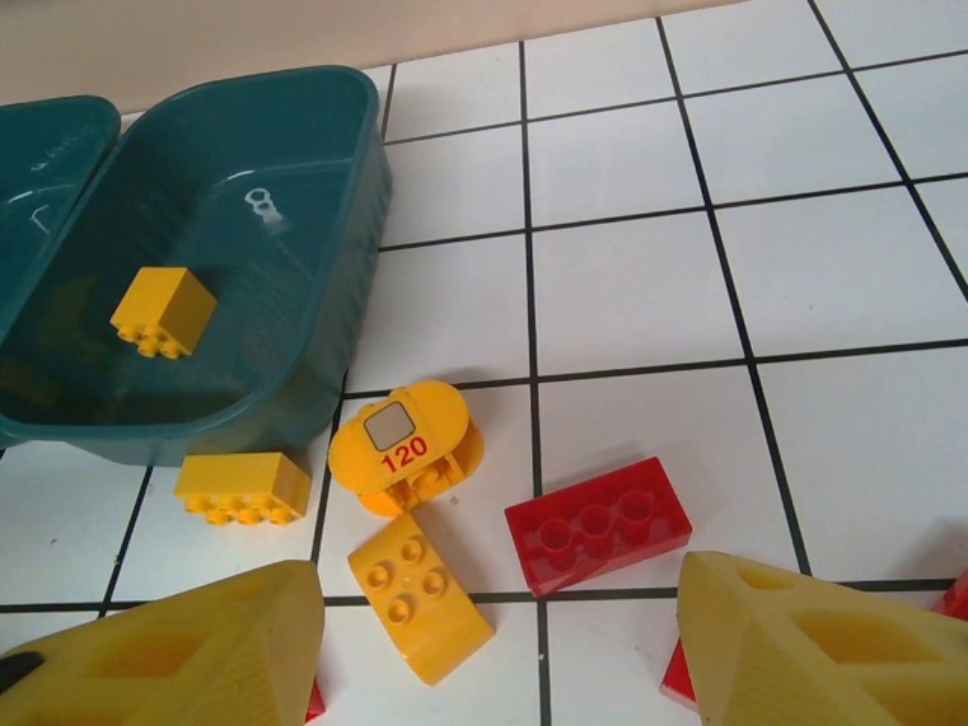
Prompt: If I poke the left side of the curved yellow brick located at (416, 592), as seen in the image, does it move closer to the flat red brick located at (598, 522)?
1) yes 2) no
Response: 1) yes

Prompt: If a line-scan sensor read this frame column by column starting from the left edge, which would it capture first, the curved yellow brick located at (416, 592) or the flat red brick located at (598, 522)?
1) the flat red brick 2) the curved yellow brick
Response: 2) the curved yellow brick

